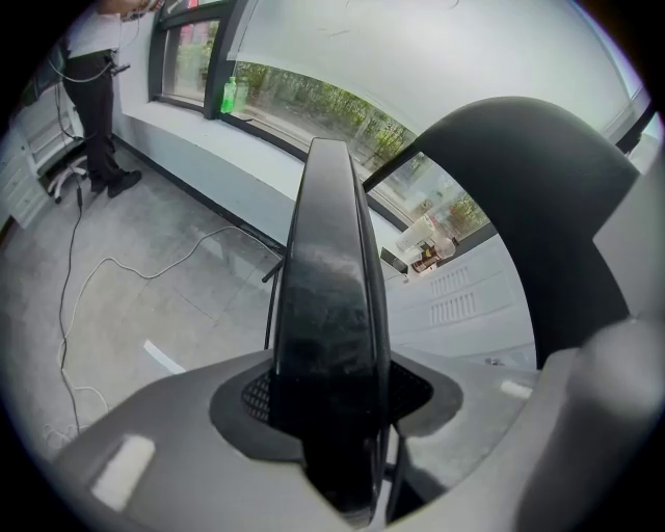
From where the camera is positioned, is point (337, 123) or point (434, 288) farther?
point (337, 123)

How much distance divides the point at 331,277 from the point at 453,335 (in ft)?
1.156

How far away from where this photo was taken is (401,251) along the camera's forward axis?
2.342 ft

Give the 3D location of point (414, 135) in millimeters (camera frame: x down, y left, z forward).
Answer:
(-572, -350, 518)

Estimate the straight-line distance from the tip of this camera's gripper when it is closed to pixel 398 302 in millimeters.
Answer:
465

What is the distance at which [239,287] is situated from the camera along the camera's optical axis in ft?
2.229

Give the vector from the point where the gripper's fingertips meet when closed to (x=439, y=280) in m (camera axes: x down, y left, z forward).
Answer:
(-0.017, -0.292, 0.287)

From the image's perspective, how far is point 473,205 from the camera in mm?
694

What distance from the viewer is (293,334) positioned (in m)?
0.077

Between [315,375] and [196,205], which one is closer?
[315,375]

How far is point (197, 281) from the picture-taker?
1.960ft

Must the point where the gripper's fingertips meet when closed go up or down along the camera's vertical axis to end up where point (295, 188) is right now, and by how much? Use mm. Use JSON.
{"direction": "up", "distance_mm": 366}

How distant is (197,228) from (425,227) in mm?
1129

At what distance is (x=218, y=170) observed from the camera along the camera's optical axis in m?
0.525

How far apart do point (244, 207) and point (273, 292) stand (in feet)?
1.407

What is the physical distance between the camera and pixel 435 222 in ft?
2.892

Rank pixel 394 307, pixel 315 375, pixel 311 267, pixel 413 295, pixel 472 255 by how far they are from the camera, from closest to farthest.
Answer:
pixel 315 375, pixel 311 267, pixel 472 255, pixel 413 295, pixel 394 307

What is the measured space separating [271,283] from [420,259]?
71.6 centimetres

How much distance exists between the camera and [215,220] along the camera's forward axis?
2.455 feet

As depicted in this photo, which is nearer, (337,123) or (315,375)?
(315,375)

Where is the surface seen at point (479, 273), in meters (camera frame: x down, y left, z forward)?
(0.015, -0.338, 0.286)

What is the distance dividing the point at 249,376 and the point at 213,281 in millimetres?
767

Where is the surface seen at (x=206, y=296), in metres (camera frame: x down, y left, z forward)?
(0.133, 0.573, 0.591)

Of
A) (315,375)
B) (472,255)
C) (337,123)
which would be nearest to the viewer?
(315,375)

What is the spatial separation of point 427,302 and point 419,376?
397mm

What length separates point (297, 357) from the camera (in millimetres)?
72

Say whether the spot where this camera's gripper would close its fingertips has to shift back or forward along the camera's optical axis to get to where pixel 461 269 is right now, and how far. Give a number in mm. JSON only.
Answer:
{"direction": "forward", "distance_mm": 229}
